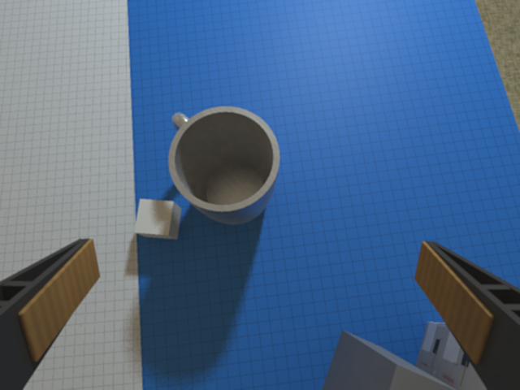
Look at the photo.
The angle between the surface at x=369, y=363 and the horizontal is 90°.
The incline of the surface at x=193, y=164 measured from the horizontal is 87°.
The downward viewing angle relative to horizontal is 76°.
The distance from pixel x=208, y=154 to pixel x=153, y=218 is 74 millimeters.
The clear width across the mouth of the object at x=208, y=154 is 69 millimeters.
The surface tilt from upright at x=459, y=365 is 14°.
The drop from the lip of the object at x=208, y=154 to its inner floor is 95 millimeters.
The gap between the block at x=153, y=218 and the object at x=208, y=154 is 19 millimeters.
